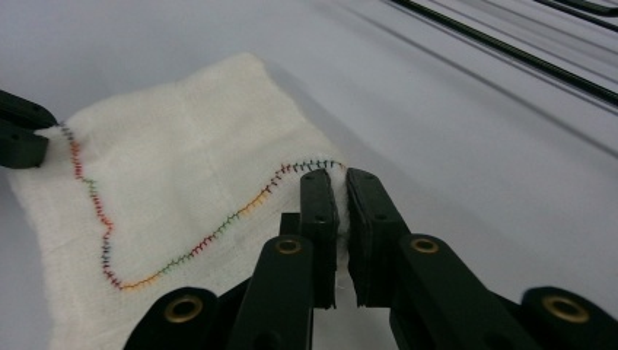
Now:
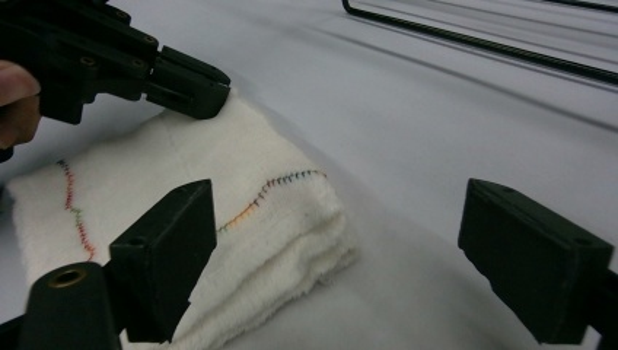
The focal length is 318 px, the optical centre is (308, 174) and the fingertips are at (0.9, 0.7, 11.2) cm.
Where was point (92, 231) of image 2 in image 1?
[109, 204]
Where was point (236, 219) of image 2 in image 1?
[249, 206]
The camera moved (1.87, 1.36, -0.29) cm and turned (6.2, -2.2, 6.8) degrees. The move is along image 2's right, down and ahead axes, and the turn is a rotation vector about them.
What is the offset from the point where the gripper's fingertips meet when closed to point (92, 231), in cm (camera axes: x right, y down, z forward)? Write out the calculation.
Same point in image 1: (109, 204)
Lens distortion: small
Without the rotation = (109, 204) rotated by (-6.2, 2.2, -6.8) degrees = (129, 261)
Shift in x = 129 - 92 = 37 px
Pixels from centre = 129 - 308 = -179 px
Depth = (focal length * move right - pixels from centre * move ahead) / shift = (318 * 1.87 - (-179) * (-0.29)) / 37 = (594.66 - 51.91) / 37 = 542.75 / 37 = 14.7 cm
Right of the camera = (x - centre x) * depth / focal length = (92 - 308) * 14.7 / 318 = -10.0 cm
Down from the camera = (y - centre y) * depth / focal length = (231 - 174) * 14.7 / 318 = 2.6 cm
Offset = (right, down, depth) - fingertips = (-10.0, 2.6, 14.7) - (0.9, 0.7, 11.2) = (-10.9, 1.9, 3.5) cm
Would closing now pinch that exact spot? no
